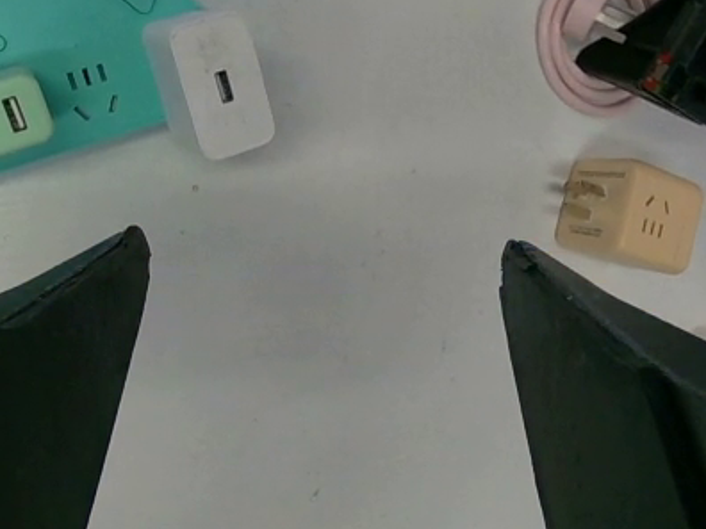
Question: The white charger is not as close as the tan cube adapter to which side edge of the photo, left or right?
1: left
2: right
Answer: 2

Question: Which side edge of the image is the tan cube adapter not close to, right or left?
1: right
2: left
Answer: 2

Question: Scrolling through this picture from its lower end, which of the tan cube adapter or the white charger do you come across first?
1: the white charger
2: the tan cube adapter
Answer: 2

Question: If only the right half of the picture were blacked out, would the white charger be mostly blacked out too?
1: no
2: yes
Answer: 1

